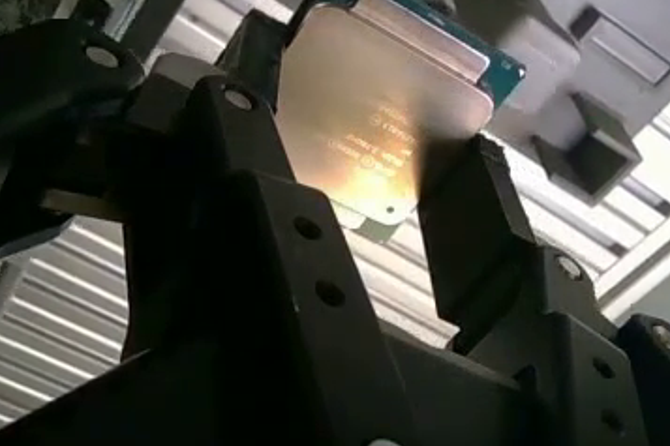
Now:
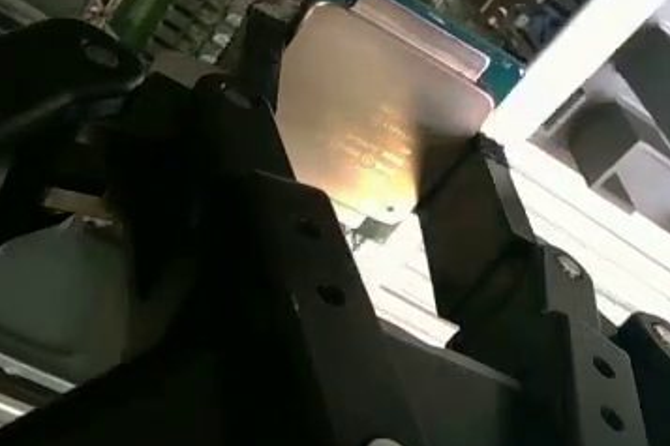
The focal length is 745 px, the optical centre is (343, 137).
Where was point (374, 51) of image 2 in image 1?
moved
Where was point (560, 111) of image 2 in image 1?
hidden
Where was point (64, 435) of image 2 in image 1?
on the gripper
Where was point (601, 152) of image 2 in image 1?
hidden
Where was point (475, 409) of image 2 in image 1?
on the gripper
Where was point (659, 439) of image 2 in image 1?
on the gripper
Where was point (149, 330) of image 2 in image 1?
on the gripper
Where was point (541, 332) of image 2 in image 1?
on the gripper
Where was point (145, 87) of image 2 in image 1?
on the gripper
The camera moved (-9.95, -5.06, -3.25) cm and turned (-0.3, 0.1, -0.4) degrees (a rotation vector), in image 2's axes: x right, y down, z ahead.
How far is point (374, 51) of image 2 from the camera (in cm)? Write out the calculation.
Same point in image 1: it moved, so can't triangulate
Depth ≈ 14.1 cm
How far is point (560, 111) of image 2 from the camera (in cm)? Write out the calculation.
Same point in image 1: hidden, so can't triangulate
Depth ≈ 41.0 cm
